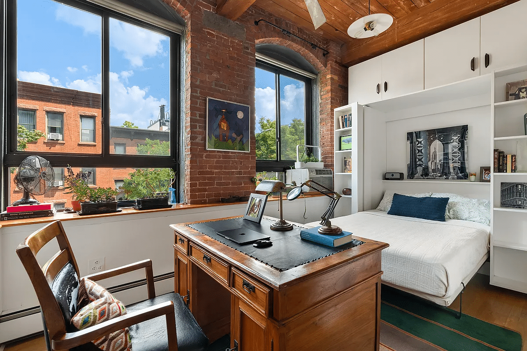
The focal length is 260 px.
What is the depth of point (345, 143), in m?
4.004
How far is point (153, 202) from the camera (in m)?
2.541
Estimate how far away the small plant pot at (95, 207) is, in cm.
224.6
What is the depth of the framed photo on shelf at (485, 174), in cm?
310.0
